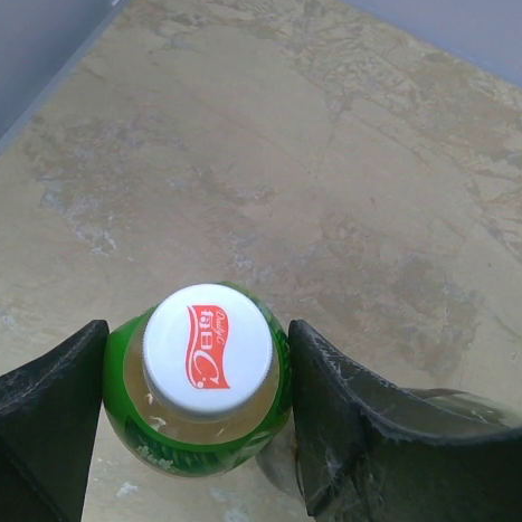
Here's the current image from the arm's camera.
The beverage at pixel <198, 370> lies roughly 0.043 m from the fingertips.
